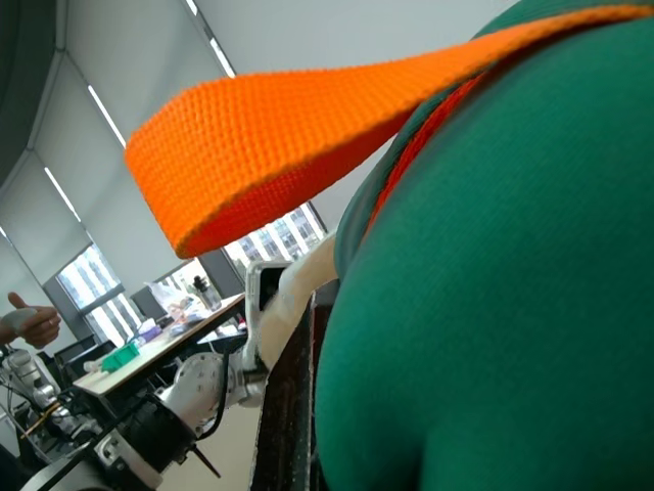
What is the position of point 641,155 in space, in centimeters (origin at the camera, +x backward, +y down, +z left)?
(-5.6, -1.3, -4.5)

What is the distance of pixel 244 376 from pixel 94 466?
0.142 metres

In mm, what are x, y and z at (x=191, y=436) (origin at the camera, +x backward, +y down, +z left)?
(-374, 179, 121)

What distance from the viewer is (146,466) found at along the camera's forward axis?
0.346 meters

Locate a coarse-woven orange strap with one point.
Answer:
(337, 122)

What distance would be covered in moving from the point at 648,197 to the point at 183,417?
1.301 ft

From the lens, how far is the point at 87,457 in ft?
1.127

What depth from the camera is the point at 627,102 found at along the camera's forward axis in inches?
2.40

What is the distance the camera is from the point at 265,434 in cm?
6.4

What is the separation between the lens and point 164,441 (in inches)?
14.12

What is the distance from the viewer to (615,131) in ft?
0.198

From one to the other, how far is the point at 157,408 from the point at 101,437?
50mm

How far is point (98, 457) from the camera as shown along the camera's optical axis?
1.125 ft

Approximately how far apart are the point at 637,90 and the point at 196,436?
1.362 ft

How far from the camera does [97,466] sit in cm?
33.8
